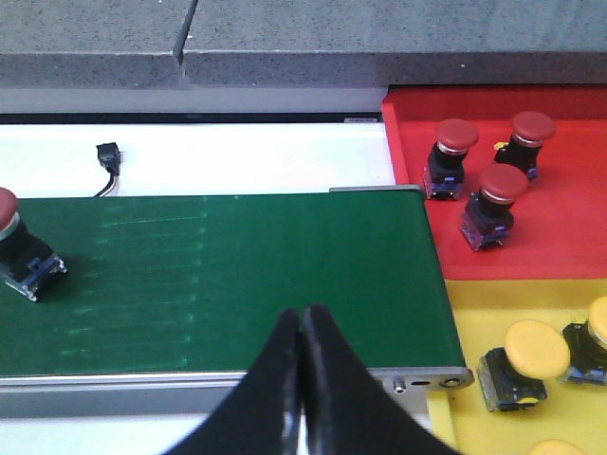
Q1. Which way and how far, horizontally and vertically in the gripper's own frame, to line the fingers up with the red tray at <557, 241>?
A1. right: 22.8 centimeters, then down: 10.0 centimeters

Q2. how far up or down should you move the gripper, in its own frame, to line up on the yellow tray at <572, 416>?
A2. down: 17.7 centimeters

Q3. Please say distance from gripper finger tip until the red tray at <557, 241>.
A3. ~38.8 centimeters

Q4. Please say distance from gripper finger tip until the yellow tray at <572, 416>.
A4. ~30.5 centimeters

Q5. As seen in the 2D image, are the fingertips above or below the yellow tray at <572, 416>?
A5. above

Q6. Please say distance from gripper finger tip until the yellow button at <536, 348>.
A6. ~22.5 centimeters

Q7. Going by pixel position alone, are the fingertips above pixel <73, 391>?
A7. yes

